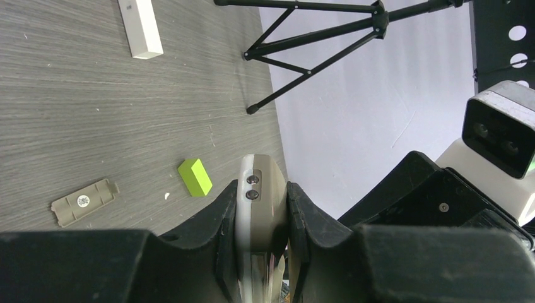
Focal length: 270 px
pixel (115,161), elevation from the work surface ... 0.000 metres
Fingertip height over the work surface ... 0.194 metres
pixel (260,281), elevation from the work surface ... 0.206 metres
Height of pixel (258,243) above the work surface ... 0.210 metres
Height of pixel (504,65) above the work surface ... 0.468 metres
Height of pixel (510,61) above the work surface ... 0.477 metres
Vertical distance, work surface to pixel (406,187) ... 0.270 metres
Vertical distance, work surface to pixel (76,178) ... 0.000 metres
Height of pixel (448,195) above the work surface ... 0.293 metres
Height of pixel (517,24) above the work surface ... 0.484 metres
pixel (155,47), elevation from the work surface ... 0.027 metres
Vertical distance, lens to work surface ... 0.253 metres
